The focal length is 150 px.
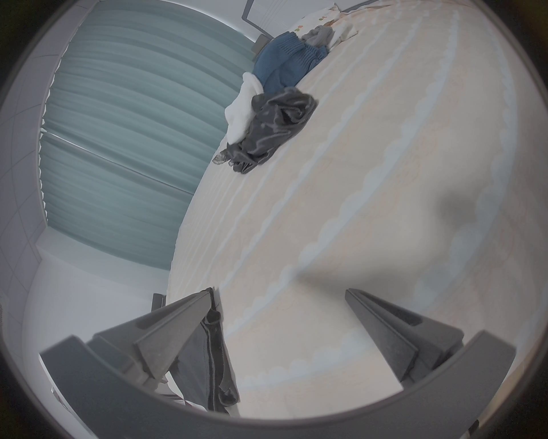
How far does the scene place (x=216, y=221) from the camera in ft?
1.239

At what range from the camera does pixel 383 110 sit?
101mm

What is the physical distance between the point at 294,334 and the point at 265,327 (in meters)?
0.039

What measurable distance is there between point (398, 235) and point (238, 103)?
0.348 m

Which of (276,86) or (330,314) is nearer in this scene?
(330,314)

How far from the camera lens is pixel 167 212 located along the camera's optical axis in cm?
162.8

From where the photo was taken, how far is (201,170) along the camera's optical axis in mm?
1482

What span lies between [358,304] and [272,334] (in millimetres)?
95

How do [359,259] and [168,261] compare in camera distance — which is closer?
[359,259]

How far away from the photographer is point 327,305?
96 mm

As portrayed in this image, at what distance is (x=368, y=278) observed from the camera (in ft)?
0.267

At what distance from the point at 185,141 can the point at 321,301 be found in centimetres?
168.5

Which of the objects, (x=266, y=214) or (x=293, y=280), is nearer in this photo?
(x=293, y=280)

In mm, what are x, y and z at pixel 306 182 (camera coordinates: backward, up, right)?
(-158, 41, 36)

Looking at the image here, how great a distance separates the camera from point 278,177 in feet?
0.676

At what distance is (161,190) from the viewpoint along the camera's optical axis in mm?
1434

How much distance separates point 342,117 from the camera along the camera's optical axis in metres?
0.142

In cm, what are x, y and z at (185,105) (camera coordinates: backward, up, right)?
(-103.1, 105.7, -81.5)

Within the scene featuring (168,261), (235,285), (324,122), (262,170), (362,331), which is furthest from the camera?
(168,261)

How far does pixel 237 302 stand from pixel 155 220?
81.66 inches

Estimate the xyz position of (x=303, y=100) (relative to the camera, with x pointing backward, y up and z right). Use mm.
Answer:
(-189, 185, 46)

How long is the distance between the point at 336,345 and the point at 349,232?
8.2 cm

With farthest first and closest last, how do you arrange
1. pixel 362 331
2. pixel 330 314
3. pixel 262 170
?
pixel 262 170, pixel 330 314, pixel 362 331
